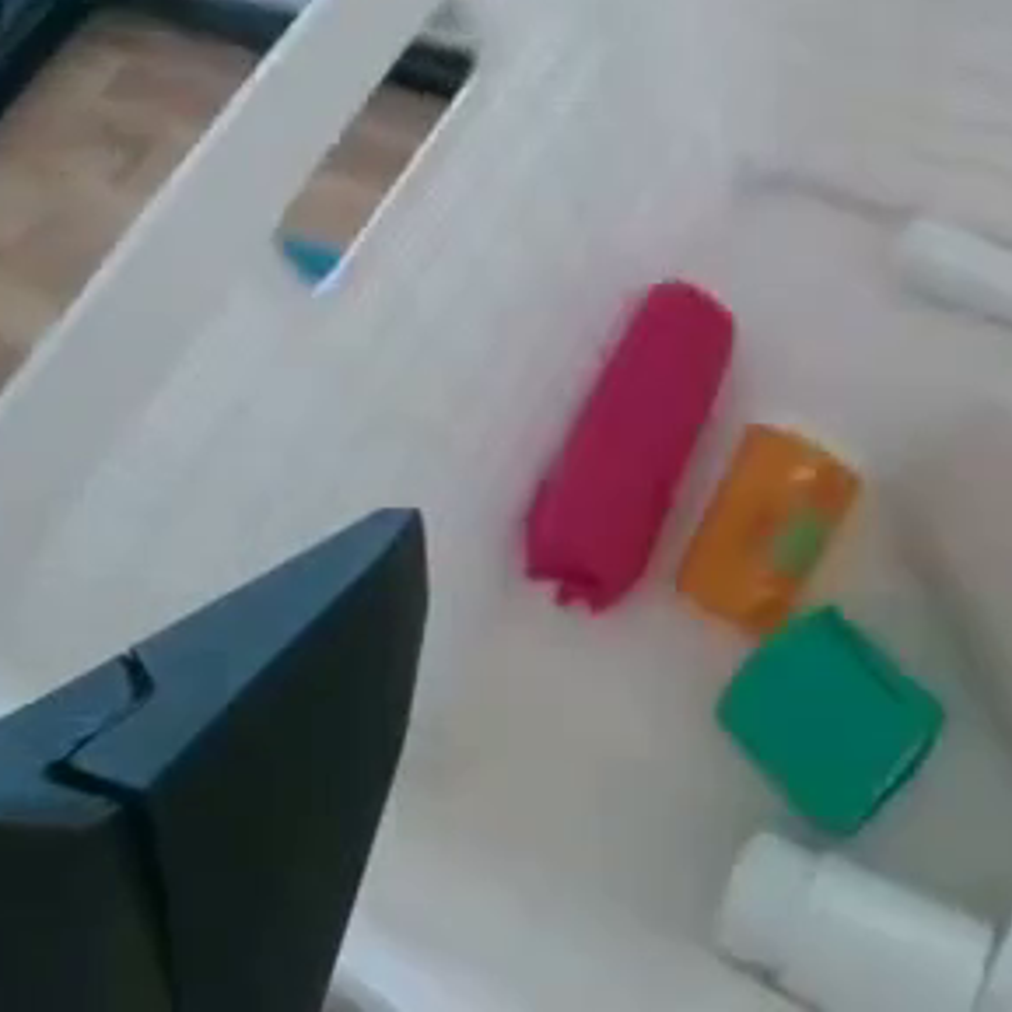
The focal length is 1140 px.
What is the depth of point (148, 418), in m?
0.247
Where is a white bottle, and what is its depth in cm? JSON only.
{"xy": [866, 947], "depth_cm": 30.9}
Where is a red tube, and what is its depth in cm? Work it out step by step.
Position in the image: (632, 435)
Edges: (560, 603), (689, 289)
Size in pixels = √((689 − 560)² + (603 − 289)²) = 339 px
True size ≈ 11.8 cm
Distance = focal length × true size ÷ size in pixels = 1140 × 11.8 ÷ 339 = 39.7 cm
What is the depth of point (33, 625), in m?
0.230
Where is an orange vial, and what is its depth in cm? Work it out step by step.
Position in the image: (789, 488)
Edges: (723, 618), (811, 443)
Size in pixels = √((811 − 723)² + (618 − 443)²) = 196 px
True size ≈ 6.5 cm
Distance = focal length × true size ÷ size in pixels = 1140 × 6.5 ÷ 196 = 37.8 cm
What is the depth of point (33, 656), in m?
0.226
